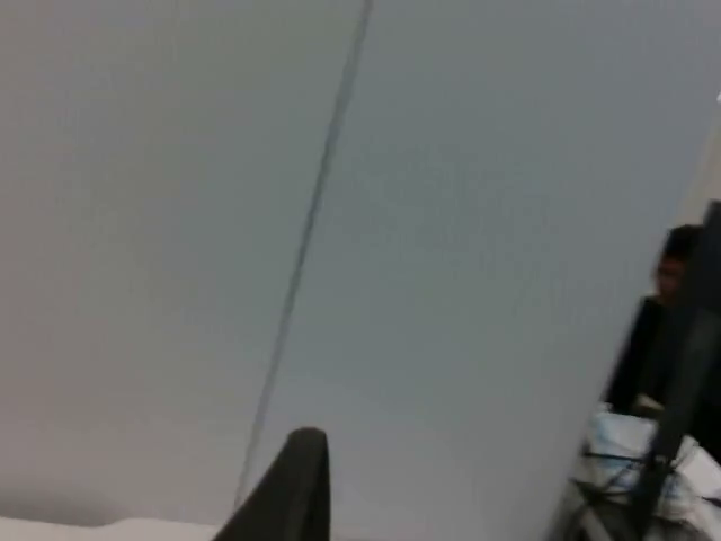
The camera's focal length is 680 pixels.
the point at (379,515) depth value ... 84.8 centimeters
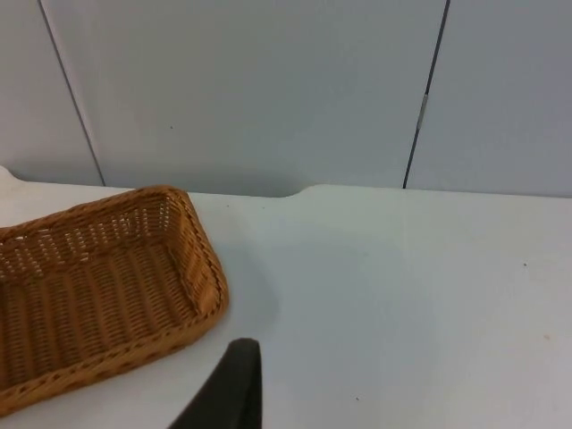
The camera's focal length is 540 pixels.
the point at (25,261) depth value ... 57.4 centimeters
